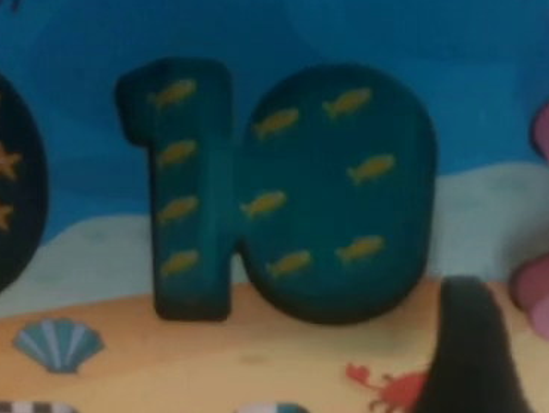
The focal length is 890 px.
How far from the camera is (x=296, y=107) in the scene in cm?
11.9

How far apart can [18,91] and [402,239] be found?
0.182ft

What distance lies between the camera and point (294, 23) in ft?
0.374

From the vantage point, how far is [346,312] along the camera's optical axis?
13.1cm

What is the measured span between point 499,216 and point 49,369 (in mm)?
70

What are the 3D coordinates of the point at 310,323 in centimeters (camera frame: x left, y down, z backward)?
(-0.5, 1.7, -13.3)

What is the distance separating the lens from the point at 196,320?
0.133m

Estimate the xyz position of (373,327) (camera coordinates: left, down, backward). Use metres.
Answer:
(-0.015, 0.018, -0.132)

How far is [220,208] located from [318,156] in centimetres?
1.6

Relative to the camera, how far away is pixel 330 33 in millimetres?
114

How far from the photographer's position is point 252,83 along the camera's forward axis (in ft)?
0.386

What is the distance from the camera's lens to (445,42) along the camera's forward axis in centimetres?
11.3

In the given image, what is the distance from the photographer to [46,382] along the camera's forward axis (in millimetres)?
139

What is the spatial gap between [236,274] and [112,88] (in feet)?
0.104

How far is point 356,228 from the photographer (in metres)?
0.126

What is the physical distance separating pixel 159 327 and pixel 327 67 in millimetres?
47

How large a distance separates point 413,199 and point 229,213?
2.6 cm

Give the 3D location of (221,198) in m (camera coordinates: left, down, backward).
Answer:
(0.007, -0.001, -0.125)
